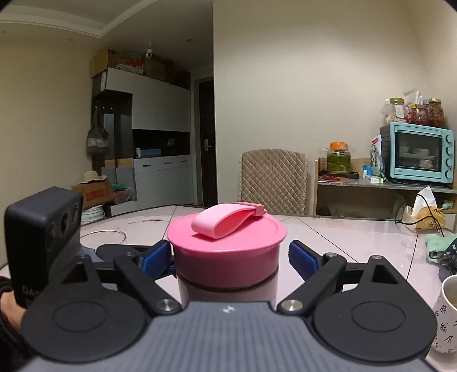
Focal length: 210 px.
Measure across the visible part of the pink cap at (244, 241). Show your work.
Actual size ≈ 7.8 cm
Edge pixels: (175, 261), (286, 230)
Size in the image = √((286 - 175)² + (261 - 230)²) = 115 px
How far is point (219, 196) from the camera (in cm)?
157.9
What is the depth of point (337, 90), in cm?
108.5
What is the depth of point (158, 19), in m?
1.47
